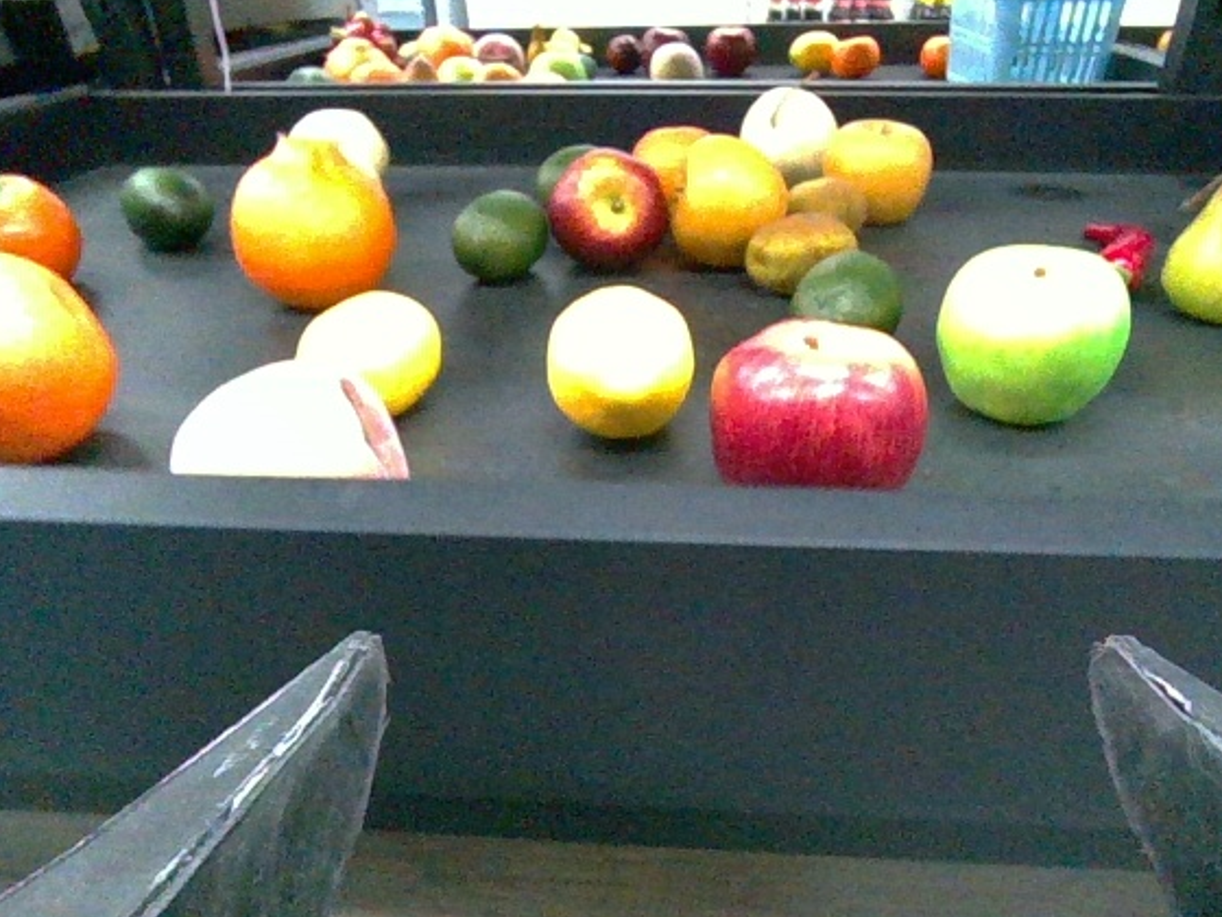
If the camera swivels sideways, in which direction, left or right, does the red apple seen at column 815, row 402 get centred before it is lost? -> Right
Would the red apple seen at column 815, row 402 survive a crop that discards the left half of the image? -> Yes
